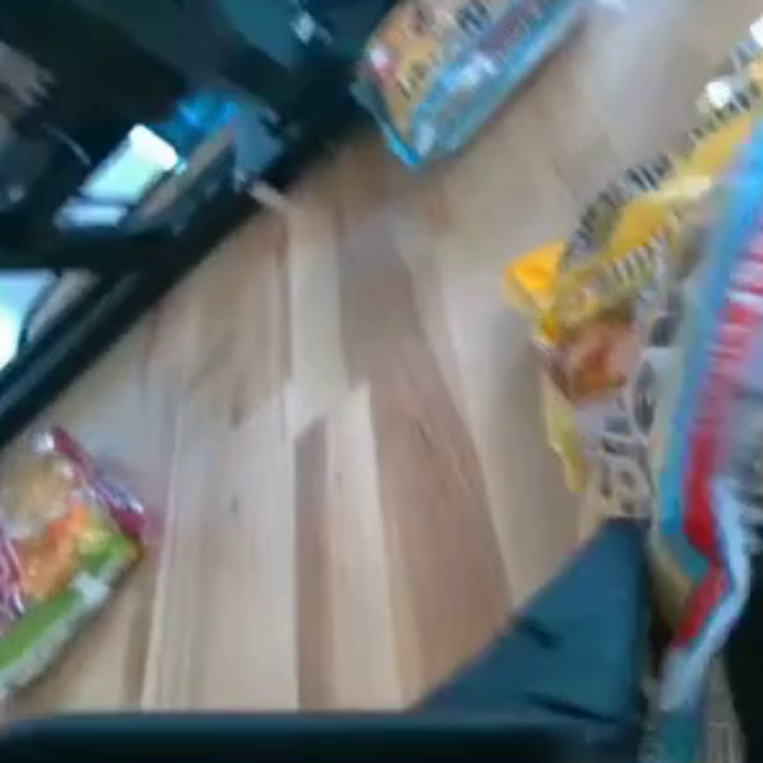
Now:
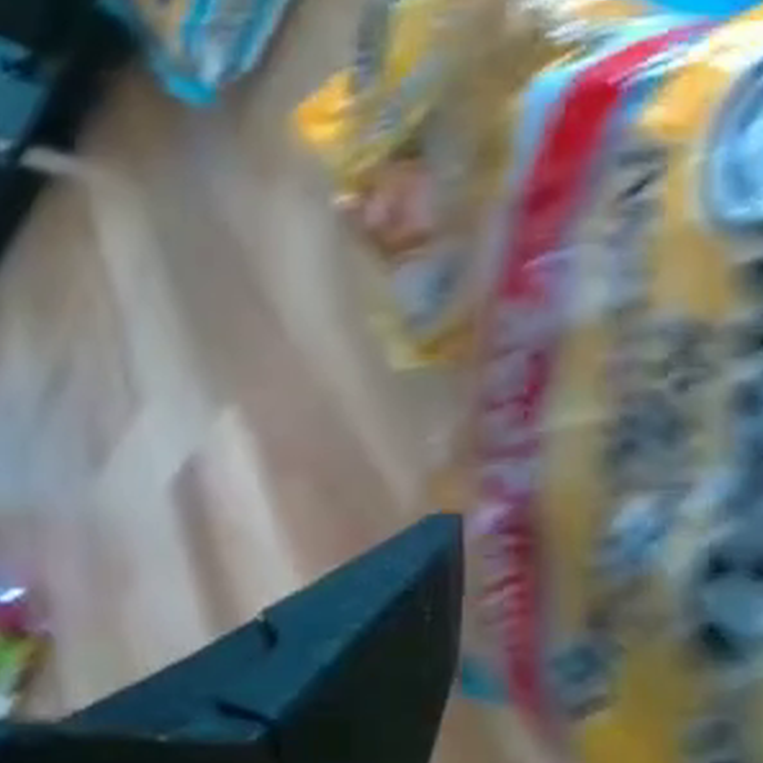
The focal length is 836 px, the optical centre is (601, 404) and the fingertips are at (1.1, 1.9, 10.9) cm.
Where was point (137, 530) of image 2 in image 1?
[259, 468]
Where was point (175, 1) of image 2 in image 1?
[414, 95]
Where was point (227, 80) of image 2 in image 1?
[433, 154]
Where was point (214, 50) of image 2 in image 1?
[430, 130]
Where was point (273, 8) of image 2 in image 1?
[480, 114]
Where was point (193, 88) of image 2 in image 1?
[407, 154]
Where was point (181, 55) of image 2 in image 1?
[405, 129]
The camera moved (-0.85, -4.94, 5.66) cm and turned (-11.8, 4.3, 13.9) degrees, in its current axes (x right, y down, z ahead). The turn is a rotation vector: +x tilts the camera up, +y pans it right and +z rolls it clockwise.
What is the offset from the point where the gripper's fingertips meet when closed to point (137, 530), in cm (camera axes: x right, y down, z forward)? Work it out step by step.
In image 1: (259, 468)
Lens distortion: small
Corrected for the turn = (259, 468) rotated by (11.8, -4.3, -13.9) degrees = (191, 387)
Disparity in y = 387 - 530 = -143 px
Pixels from centre = 387 - 404 = -17 px
Depth = (focal length * move down - pixels from centre * move ahead) / disparity = (836 * (-4.94) - (-17) * 5.66) / (-143) = (-4129.84 - (-96.22)) / (-143) = -4033.62 / (-143) = 28.2 cm
Right of the camera ~ -15.8 cm
Down from the camera ~ 4.3 cm
Offset = (right, down, depth) - fingertips = (-15.8, 4.3, 28.2) - (1.1, 1.9, 10.9) = (-16.9, 2.4, 17.3) cm
Between the fingers? no
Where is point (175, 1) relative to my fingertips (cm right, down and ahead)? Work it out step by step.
In image 1: (414, 95)
Lens distortion: small
Corrected for the turn = (414, 95) rotated by (11.8, -4.3, -13.9) degrees = (224, -57)
Disparity in y = -57 - 1 = -58 px
Pixels from centre = -57 - 404 = -461 px
Depth = (focal length * move down - pixels from centre * move ahead) / disparity = (836 * (-4.94) - (-461) * 5.66) / (-58) = (-4129.84 - (-2609.26)) / (-58) = -1520.58 / (-58) = 26.2 cm
Right of the camera ~ -13.5 cm
Down from the camera ~ -12.8 cm
Offset = (right, down, depth) - fingertips = (-13.5, -12.8, 26.2) - (1.1, 1.9, 10.9) = (-14.6, -14.7, 15.3) cm
Between the fingers? no
